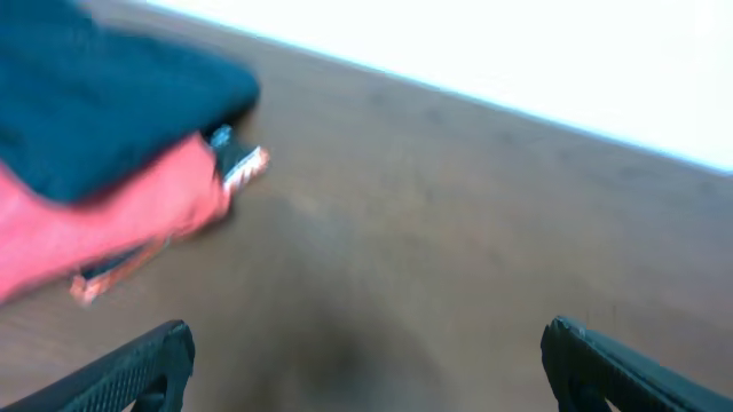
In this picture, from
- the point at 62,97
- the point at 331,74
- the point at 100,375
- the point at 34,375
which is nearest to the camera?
the point at 100,375

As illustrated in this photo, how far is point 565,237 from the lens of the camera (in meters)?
0.407

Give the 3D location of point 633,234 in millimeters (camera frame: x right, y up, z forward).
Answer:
(317, -32, 441)

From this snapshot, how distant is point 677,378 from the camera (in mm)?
62

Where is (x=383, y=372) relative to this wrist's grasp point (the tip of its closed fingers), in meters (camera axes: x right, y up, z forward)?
(0.010, -0.081, 0.162)

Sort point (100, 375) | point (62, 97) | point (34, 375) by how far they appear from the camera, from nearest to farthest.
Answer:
point (100, 375) < point (34, 375) < point (62, 97)

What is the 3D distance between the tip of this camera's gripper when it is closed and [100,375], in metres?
0.056

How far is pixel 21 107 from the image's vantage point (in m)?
0.236

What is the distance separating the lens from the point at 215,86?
0.358 metres

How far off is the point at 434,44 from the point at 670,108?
383 mm

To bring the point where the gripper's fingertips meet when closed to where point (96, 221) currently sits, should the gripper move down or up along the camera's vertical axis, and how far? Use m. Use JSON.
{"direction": "up", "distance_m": 0.024}

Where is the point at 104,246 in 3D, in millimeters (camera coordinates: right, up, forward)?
(-177, -26, 246)

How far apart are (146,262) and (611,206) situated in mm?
516

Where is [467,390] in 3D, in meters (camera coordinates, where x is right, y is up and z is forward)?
(0.070, -0.130, 0.262)

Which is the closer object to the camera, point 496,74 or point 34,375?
point 34,375

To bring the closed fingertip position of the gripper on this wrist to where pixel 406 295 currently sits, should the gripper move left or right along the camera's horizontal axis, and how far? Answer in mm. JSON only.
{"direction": "right", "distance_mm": 31}

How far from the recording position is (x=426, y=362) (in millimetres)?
270

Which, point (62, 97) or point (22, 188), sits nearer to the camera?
point (22, 188)

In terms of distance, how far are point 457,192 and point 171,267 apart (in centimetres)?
29.1

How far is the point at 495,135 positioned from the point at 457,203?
182 mm

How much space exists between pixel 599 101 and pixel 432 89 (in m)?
0.264

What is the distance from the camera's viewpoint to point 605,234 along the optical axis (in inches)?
16.85

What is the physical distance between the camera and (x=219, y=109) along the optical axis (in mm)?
348

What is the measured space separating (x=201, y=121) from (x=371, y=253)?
7.26 inches

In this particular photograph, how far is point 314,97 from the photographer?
0.492 meters

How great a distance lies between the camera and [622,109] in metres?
0.586

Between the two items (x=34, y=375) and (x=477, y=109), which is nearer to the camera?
(x=34, y=375)
